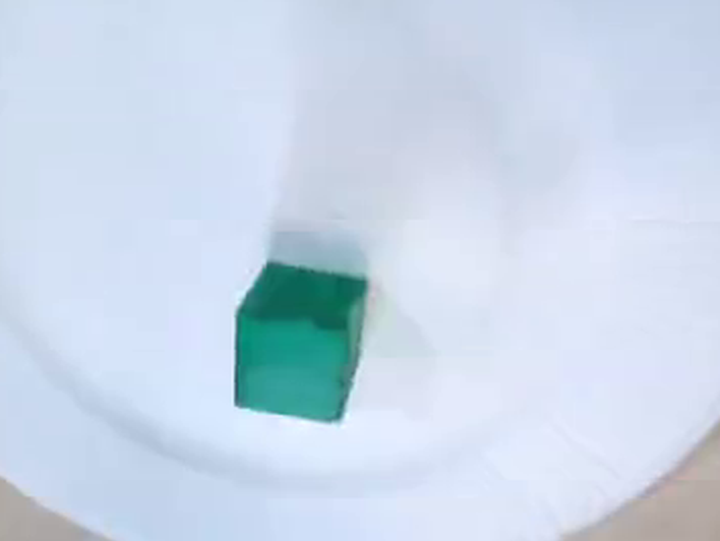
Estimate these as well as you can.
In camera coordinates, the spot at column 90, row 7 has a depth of 122 mm.
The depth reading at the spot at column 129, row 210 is 138 mm.
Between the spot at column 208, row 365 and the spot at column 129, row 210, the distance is 38 mm.
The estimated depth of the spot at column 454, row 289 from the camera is 138 mm.
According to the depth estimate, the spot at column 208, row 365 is 153 mm from the camera.
